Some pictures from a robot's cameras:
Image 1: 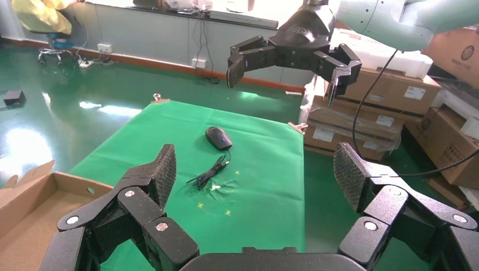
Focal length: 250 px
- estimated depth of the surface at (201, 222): 21.0 inches
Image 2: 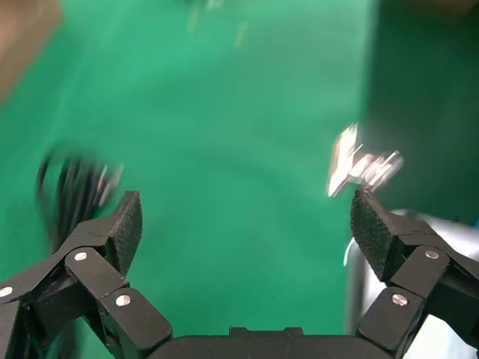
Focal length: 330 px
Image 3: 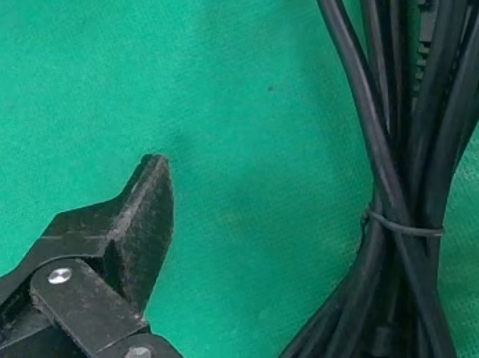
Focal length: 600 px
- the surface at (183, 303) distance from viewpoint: 7.3 inches
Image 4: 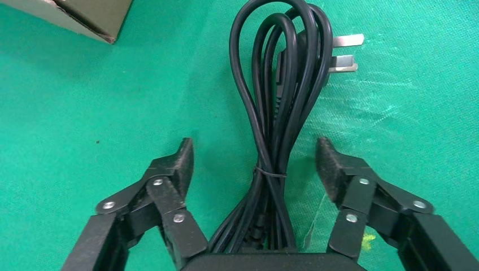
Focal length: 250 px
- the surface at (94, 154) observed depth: 7.4 inches
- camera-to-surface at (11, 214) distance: 7.8 inches
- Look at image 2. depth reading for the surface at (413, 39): 52.1 inches
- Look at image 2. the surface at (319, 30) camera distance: 13.4 inches
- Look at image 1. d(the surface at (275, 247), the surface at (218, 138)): 14.9 inches
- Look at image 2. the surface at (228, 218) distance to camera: 10.9 inches
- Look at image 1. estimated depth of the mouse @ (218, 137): 30.5 inches
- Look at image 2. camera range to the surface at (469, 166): 46.8 inches
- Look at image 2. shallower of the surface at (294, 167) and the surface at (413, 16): the surface at (294, 167)
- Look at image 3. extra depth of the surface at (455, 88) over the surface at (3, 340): 0.9 inches
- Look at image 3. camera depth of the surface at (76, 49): 7.5 inches
